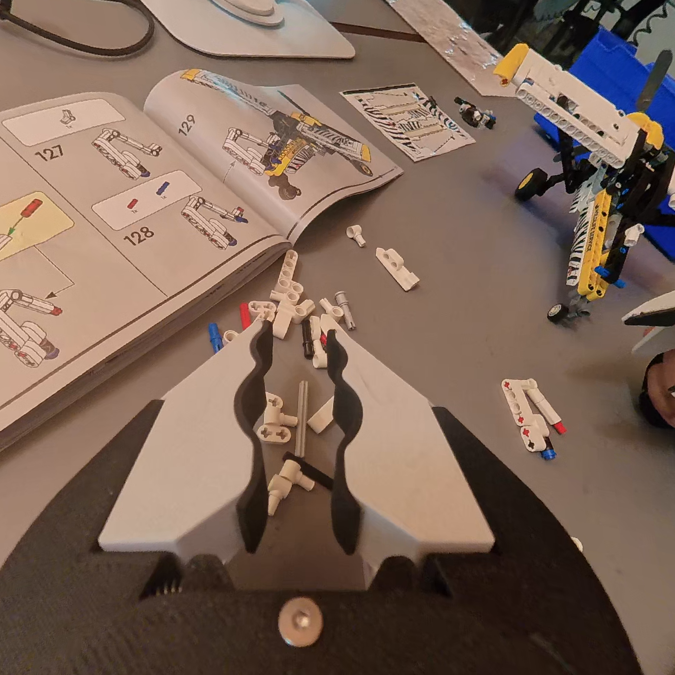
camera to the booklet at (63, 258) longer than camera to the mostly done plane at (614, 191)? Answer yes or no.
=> no
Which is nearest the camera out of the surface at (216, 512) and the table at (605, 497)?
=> surface at (216, 512)
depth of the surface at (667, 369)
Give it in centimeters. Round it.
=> 27
